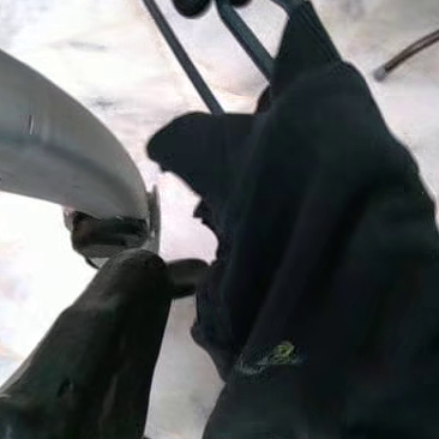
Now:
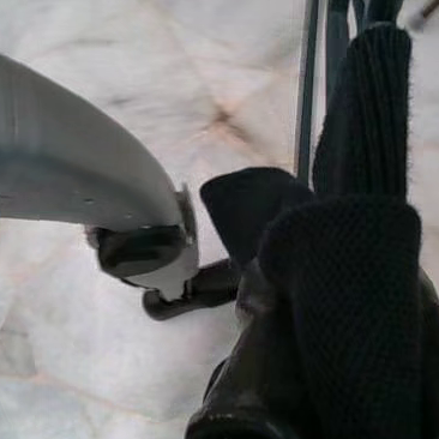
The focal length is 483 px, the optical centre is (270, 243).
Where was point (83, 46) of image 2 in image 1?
[76, 47]
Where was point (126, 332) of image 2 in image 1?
hidden
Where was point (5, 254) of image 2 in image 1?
out of view
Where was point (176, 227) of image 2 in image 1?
[143, 221]
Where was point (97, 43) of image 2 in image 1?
[90, 47]
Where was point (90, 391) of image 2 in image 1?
hidden
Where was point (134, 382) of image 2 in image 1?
hidden
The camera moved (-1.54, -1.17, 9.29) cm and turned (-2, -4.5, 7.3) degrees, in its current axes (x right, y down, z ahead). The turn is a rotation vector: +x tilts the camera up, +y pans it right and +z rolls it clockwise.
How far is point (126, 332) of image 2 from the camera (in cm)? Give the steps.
Match in image 1: hidden, so can't triangulate
Depth ≈ 77.7 cm
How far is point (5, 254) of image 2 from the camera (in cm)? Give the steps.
Match in image 1: out of view, so can't triangulate
Depth ≈ 84.2 cm
